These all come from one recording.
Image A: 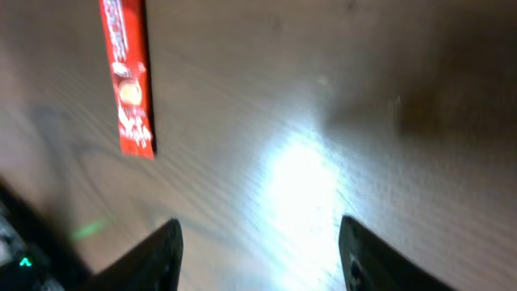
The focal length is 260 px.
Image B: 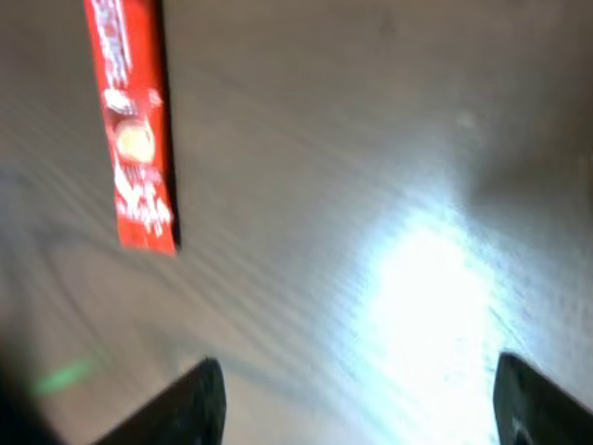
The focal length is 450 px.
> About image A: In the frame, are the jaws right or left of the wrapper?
Right
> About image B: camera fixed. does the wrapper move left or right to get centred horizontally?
Right
